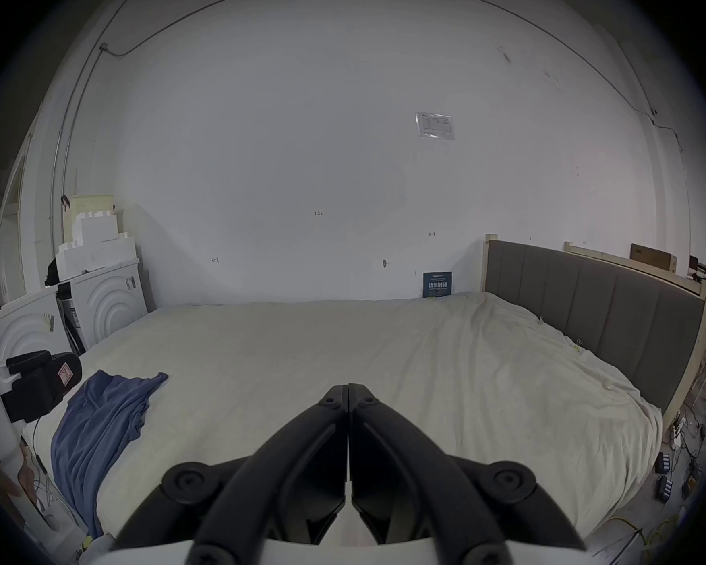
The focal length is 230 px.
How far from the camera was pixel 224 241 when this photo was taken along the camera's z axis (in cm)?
116.6

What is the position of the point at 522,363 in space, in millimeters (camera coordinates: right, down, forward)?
(474, 218, 494)

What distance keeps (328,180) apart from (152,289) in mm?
1409

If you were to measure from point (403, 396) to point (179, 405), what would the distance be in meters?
0.541

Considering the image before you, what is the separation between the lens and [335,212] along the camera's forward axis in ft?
3.792

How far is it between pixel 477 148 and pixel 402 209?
2.068ft

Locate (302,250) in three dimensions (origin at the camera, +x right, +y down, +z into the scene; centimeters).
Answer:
(-26.7, -17.3, 119.4)

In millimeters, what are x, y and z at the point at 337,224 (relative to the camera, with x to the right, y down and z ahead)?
(-81, -306, 1170)

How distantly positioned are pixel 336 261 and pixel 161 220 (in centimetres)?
119.8

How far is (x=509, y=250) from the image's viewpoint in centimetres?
91.9

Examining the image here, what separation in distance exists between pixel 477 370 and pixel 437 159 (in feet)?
3.580

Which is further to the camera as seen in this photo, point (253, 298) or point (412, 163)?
point (253, 298)

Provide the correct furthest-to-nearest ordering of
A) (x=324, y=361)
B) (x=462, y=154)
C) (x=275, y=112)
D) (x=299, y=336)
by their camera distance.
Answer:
(x=462, y=154), (x=275, y=112), (x=299, y=336), (x=324, y=361)

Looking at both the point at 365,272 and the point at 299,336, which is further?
the point at 365,272

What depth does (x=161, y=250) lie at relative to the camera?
3.791 feet

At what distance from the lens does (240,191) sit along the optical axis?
43.68 inches

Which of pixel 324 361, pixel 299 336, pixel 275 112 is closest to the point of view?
pixel 324 361

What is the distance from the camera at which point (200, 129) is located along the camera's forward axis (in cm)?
99.6

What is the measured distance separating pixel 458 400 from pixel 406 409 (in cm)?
12.1

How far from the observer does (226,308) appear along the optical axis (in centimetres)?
107.8

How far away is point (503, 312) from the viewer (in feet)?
2.670

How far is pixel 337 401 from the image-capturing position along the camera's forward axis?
89mm

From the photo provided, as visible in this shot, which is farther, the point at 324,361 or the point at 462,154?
the point at 462,154
